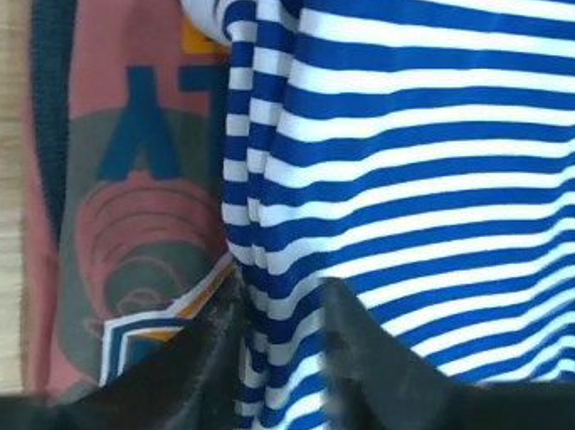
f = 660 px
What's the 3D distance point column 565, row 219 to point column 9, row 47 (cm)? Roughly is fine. Around 17 cm.
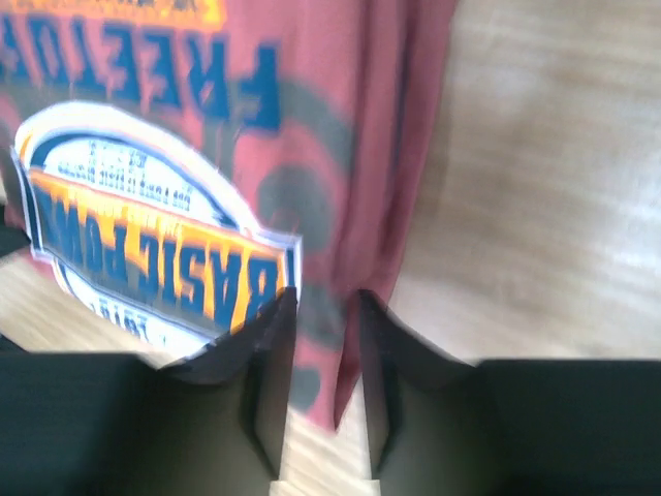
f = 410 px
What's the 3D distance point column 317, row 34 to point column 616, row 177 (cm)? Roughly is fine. Around 9 cm.
